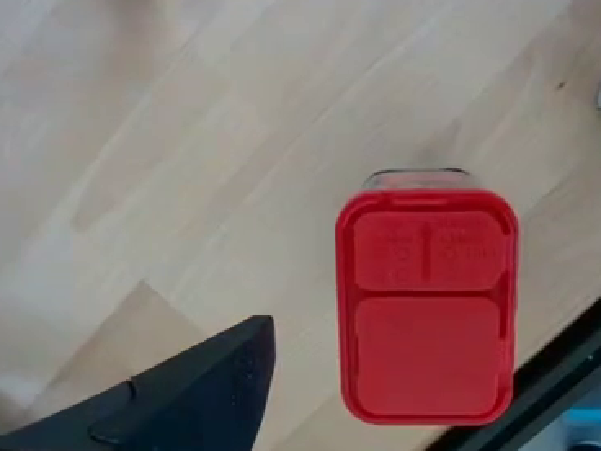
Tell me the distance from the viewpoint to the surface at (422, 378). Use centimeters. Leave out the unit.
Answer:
13.8
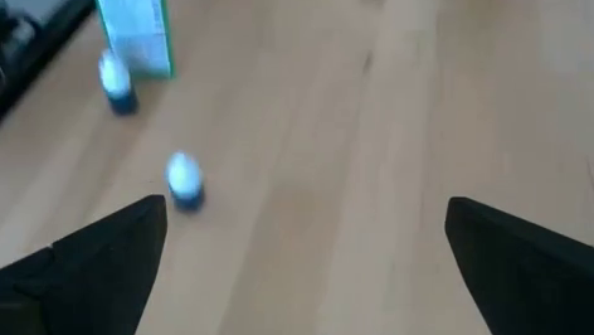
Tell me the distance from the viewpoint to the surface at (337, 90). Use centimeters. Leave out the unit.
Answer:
30.8
